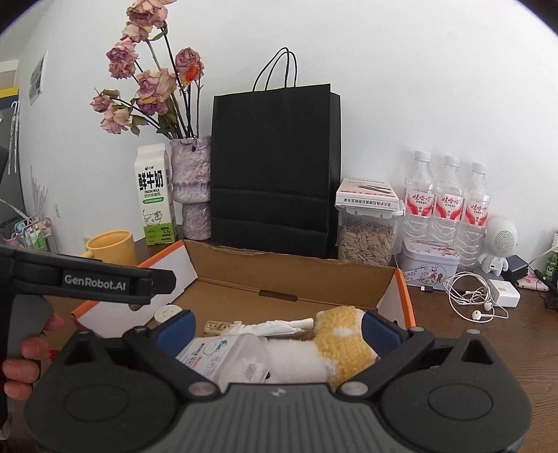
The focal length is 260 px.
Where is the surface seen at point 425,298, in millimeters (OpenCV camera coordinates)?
(236, 76, 369)

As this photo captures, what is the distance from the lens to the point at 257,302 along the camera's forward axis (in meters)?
0.367

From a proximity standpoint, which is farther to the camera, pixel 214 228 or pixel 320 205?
pixel 214 228

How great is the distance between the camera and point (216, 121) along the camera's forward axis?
469mm

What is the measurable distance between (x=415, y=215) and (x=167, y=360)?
483 millimetres

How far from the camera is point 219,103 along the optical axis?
0.455m

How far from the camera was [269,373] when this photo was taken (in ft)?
0.646

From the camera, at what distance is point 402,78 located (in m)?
0.392

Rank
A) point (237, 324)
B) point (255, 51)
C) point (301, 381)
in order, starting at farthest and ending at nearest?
point (255, 51) → point (237, 324) → point (301, 381)

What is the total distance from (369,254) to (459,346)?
0.381 metres

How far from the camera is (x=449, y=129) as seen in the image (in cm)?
39.3

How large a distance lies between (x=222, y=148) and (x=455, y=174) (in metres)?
0.464

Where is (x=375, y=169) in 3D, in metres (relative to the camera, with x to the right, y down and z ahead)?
(0.195, -0.167, 0.488)

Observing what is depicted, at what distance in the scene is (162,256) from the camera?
35.0 centimetres

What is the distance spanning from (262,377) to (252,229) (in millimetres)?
361

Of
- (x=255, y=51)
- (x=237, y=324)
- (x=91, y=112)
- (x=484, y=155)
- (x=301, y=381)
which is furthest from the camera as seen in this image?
(x=91, y=112)

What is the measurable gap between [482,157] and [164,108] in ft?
2.138

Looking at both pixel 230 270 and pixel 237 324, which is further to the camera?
pixel 230 270

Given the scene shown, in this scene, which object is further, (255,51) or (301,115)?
(255,51)

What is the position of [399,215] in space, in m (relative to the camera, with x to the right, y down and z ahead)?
(0.194, -0.058, 0.390)

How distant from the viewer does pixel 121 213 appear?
857 mm

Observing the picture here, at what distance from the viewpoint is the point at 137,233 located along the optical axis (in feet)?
2.794

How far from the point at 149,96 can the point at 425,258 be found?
0.582 metres
